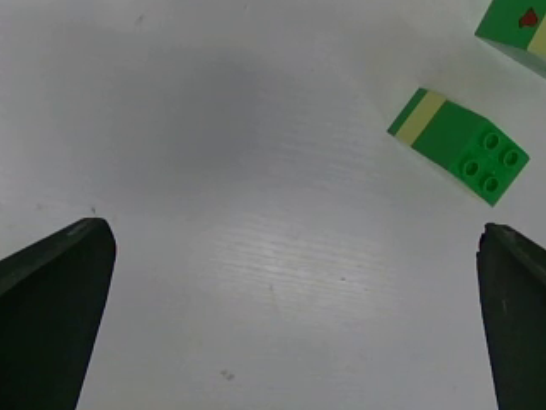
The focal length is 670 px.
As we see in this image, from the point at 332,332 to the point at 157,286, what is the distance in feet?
0.377

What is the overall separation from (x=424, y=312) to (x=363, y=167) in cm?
11.5

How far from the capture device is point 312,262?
391mm

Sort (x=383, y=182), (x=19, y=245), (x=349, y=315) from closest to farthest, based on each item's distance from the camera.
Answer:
(x=19, y=245) < (x=383, y=182) < (x=349, y=315)

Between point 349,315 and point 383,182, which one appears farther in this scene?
point 349,315

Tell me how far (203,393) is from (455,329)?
170 mm

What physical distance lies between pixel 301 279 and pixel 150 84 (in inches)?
5.70

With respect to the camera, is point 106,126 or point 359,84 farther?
point 359,84

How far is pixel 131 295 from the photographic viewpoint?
0.365 metres

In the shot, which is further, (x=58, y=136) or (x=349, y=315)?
(x=349, y=315)

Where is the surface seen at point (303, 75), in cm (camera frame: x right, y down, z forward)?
(1.6, -6.8, 34.6)

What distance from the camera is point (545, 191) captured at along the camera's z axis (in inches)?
16.69

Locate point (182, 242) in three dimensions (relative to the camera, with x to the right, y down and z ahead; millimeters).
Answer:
(-48, 20, 362)

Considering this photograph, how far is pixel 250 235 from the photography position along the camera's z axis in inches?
14.66

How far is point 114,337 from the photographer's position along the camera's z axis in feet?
1.221

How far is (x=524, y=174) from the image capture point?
0.413m

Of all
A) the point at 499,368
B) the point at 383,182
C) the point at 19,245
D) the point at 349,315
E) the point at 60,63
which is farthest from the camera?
the point at 349,315

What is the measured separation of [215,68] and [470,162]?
0.435ft

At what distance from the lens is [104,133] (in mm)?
328

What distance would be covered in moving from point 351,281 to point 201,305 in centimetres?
9.1

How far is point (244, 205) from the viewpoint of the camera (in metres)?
0.364

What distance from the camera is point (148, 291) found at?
367mm

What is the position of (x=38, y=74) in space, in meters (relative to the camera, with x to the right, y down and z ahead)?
(-0.107, -0.060, 0.308)
